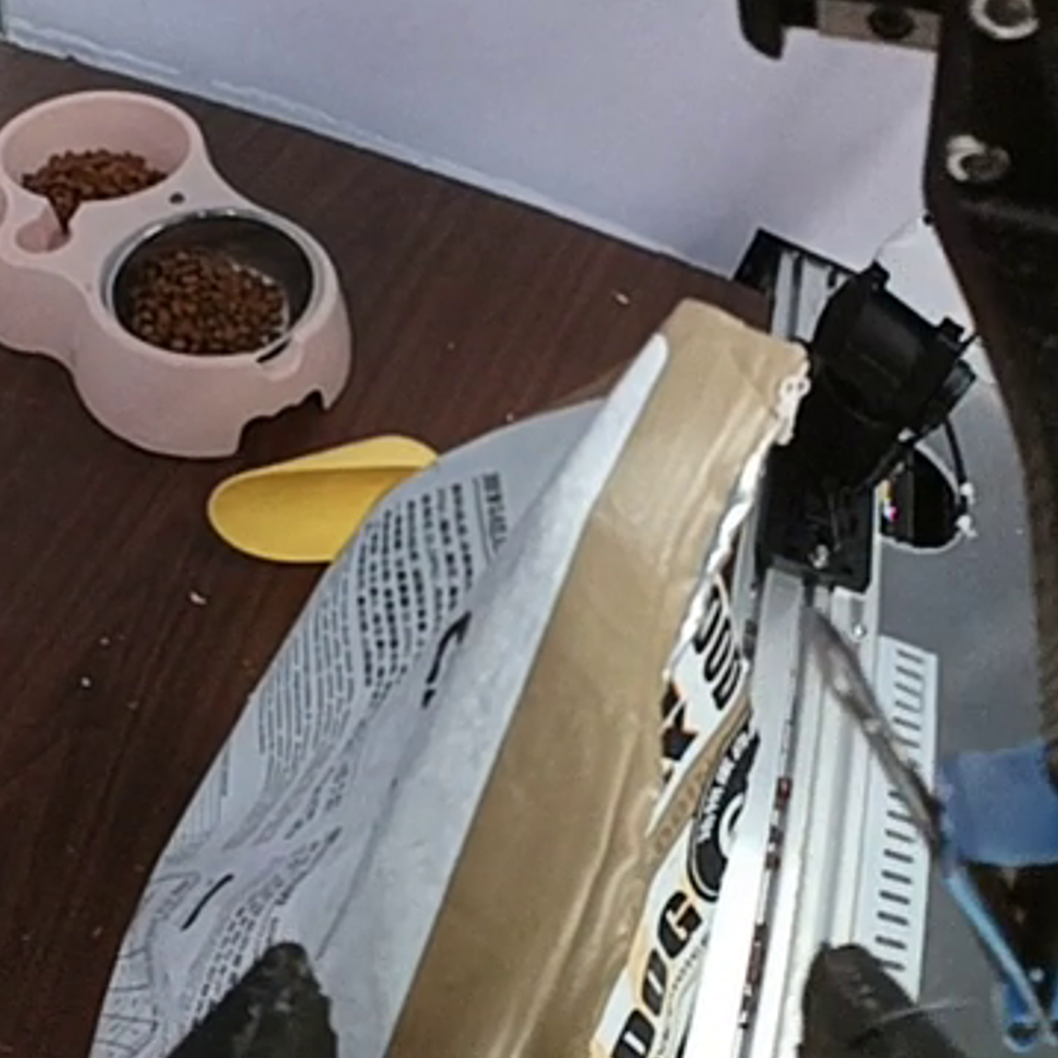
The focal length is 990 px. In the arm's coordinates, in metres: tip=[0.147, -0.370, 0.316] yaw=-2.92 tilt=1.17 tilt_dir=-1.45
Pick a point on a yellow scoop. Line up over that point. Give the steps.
Yellow scoop: pixel (299, 511)
Where the gripper would land: (514, 1040)
Error right in the image ≈ -0.064 m
Error up in the image ≈ 0.275 m
Image right, in the arm's axes = (cos(yaw), sin(yaw)) = (cos(-2.92), sin(-2.92)) = (-0.976, -0.220)
Image up, in the arm's axes = (-sin(yaw), cos(yaw)) = (0.220, -0.976)
Move = error right * image right + error up * image up = -0.064 * (-0.976, -0.220) + 0.275 * (0.220, -0.976) = (0.123, -0.254) m
New position = tip + move = (0.147, -0.370) + (0.123, -0.254) = (0.270, -0.624) m
Length of the move = sqrt(0.123^2 + (-0.254)^2) = 0.282 m
Lined up already (within 0.02 m)? 0.282 >= 0.02, so no
